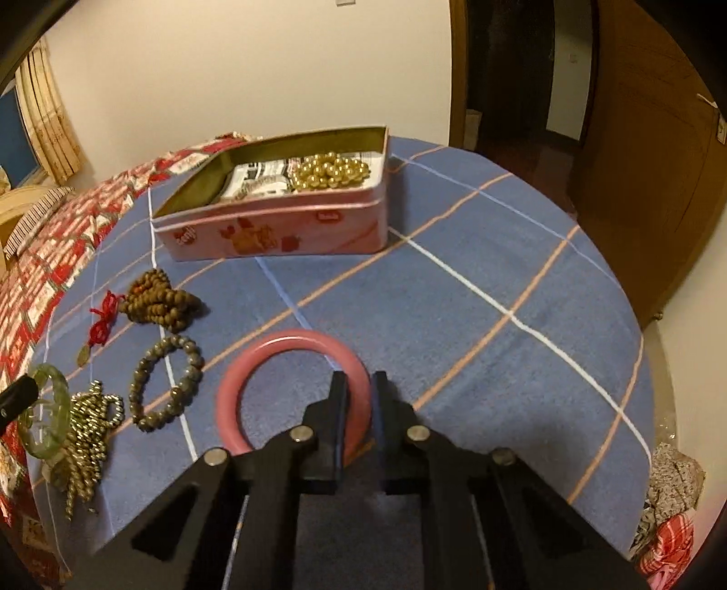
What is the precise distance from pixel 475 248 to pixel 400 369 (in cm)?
10.1

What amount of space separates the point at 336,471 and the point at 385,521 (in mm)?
51

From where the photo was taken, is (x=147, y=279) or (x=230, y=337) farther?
(x=147, y=279)

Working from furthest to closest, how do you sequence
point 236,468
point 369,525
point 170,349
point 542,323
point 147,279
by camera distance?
point 147,279
point 170,349
point 542,323
point 369,525
point 236,468

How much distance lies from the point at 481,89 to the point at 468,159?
262.0cm

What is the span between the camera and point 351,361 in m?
0.131

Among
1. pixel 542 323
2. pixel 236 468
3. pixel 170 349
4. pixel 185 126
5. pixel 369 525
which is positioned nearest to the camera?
pixel 236 468

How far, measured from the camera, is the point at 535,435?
0.320ft

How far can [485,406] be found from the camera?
11.3 centimetres

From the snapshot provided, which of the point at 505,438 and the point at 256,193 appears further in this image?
the point at 256,193

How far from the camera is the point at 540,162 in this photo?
5.222 ft

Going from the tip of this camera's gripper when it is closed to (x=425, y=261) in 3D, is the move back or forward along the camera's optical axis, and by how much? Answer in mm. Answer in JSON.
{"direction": "forward", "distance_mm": 46}

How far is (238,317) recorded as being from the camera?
0.539 feet

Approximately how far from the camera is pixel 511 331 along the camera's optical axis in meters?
0.133

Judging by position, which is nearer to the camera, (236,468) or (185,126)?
(236,468)

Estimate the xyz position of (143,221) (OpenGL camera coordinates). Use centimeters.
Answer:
(-27.3, 11.4, -26.9)

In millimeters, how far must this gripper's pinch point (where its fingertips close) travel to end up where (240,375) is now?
62

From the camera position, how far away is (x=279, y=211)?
16.4cm

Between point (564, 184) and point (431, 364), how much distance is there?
2100mm

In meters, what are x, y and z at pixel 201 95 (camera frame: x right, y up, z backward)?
(-0.897, 1.249, -1.067)

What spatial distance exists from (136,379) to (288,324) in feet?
0.374

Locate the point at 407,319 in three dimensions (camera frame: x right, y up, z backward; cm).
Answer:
(2.8, -0.5, -15.0)

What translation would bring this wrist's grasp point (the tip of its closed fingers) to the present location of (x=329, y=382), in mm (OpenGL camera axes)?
(-14, 1, -3)

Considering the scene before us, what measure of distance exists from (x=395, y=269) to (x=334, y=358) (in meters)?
0.072

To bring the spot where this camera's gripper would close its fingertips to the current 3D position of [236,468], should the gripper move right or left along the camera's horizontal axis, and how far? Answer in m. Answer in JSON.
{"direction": "left", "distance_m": 0.035}

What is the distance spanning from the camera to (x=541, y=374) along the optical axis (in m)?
0.114

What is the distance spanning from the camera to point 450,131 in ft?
3.492
